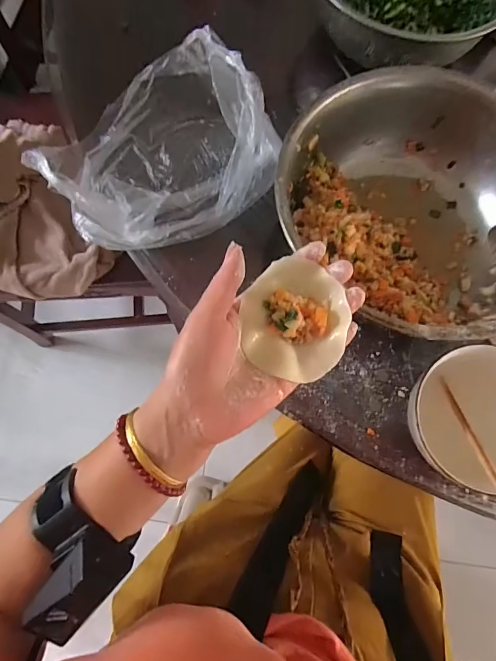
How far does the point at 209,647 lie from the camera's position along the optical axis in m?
0.199

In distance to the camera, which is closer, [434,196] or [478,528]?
[434,196]

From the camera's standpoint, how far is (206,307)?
248mm

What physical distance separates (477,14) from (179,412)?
53.0 cm

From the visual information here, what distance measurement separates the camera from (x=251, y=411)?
255 millimetres

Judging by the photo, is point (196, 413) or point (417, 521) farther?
point (417, 521)

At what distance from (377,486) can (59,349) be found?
938mm

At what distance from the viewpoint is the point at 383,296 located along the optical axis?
1.059 feet

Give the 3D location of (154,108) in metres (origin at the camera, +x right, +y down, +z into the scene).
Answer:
(-0.099, -0.235, 0.422)

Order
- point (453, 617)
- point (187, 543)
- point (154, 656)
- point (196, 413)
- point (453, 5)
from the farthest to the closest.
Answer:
point (453, 617)
point (453, 5)
point (187, 543)
point (196, 413)
point (154, 656)

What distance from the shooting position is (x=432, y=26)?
447 mm

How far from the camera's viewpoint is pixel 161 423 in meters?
0.248

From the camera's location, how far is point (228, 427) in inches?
9.86

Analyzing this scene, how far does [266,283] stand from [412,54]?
33.5 centimetres

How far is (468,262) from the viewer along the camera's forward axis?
1.278ft

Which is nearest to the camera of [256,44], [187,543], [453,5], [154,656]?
[154,656]

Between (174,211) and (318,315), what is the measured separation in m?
0.197

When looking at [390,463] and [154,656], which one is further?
[390,463]

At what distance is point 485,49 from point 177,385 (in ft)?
1.826

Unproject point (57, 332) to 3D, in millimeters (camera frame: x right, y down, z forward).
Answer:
(-520, 4, 1087)

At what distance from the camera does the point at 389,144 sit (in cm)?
40.8

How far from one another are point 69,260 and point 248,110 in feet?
1.543

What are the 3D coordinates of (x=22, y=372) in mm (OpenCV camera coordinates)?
(-624, 115, 1102)
